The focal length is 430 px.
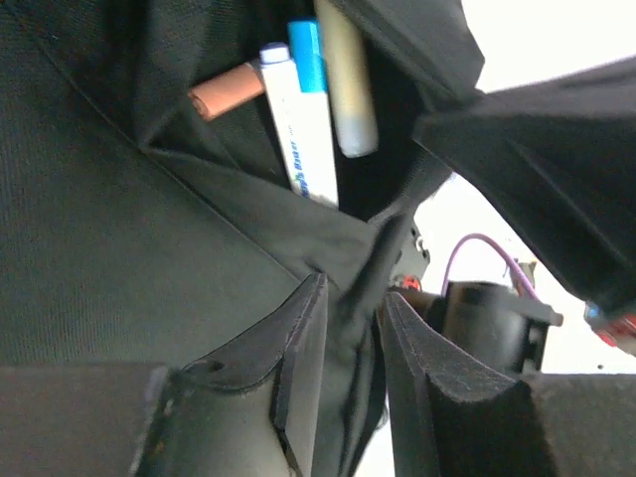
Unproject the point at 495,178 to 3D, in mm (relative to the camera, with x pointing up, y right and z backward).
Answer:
(20, 58, -136)

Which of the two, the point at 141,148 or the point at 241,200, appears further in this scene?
the point at 241,200

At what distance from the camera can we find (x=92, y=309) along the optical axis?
14.7 centimetres

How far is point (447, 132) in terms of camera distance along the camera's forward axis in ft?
0.447

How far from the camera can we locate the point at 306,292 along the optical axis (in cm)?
12.8

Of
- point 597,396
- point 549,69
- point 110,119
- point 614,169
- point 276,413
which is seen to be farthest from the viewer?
point 549,69

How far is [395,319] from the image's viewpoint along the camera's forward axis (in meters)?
0.107

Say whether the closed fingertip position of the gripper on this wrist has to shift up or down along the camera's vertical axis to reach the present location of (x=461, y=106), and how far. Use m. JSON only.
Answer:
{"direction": "up", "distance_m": 0.062}

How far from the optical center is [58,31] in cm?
11.7

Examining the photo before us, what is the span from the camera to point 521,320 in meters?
0.281

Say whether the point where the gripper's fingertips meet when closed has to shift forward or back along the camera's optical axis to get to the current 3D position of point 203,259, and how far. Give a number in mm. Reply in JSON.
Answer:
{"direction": "forward", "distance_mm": 31}

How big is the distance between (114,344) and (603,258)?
16.5cm

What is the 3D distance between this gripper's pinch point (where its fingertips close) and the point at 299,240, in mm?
65

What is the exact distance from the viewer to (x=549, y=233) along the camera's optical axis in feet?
0.430

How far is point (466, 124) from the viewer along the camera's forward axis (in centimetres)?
12.9

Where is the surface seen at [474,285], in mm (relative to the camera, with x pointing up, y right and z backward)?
(-34, 113, -301)

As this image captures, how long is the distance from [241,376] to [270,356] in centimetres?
1.4

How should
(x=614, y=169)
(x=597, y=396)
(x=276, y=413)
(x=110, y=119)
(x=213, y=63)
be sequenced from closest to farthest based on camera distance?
1. (x=597, y=396)
2. (x=276, y=413)
3. (x=614, y=169)
4. (x=110, y=119)
5. (x=213, y=63)

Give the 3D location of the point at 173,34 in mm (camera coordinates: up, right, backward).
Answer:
(58, -41, -125)

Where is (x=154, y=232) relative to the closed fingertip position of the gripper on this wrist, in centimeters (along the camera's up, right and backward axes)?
(2.2, -7.0, -0.9)

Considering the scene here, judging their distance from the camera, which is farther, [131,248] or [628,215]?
[131,248]

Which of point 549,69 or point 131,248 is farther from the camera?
point 549,69

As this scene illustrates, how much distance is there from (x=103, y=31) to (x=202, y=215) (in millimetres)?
69

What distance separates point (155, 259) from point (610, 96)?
0.492 ft

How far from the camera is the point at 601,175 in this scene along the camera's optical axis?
108 mm

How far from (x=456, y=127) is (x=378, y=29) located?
3.9 centimetres
